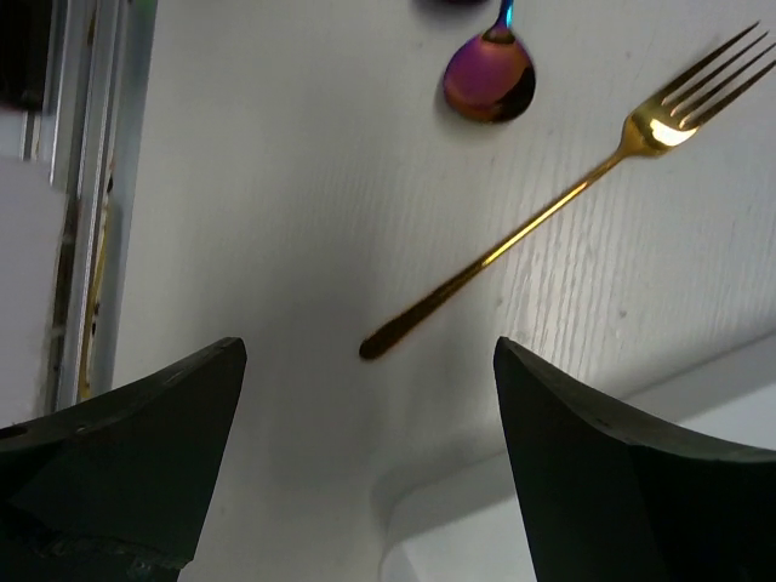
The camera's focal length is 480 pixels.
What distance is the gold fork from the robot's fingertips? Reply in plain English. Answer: From the end effector fingertips to the gold fork it is 170 mm.
